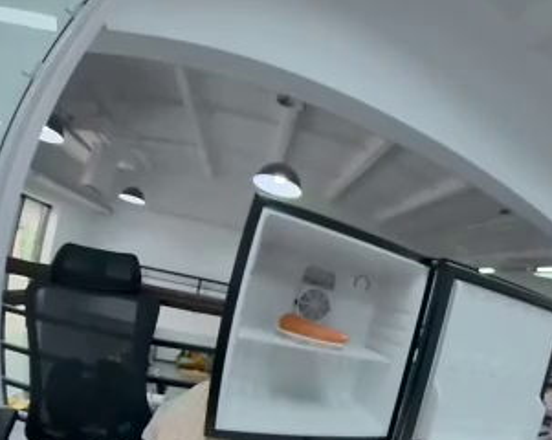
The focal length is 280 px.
**Question:** So is the spot at x=464, y=422 further from the camera than 20 cm, would you say? (Y/N)
**Answer:** Y

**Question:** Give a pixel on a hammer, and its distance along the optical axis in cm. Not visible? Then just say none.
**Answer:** none

**Question:** Give the pixel coordinates of any food. Not visible? Then just say none.
**Answer:** x=314, y=332

**Question:** Compute the depth of the spot at x=380, y=363 in camera coordinates.
**Answer:** 58.0 cm

**Question:** Report the depth value at the fridge near x=318, y=398. Not visible? Then just say none.
**Answer:** 63.2 cm

